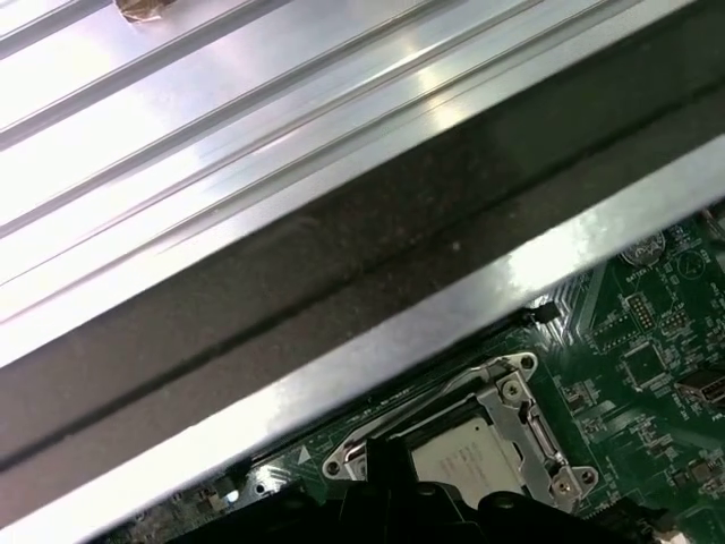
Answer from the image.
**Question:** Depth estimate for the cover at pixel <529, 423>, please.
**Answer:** 185 millimetres

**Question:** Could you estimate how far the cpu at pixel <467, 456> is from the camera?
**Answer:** 183 millimetres

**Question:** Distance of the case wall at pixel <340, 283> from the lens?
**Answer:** 42 millimetres

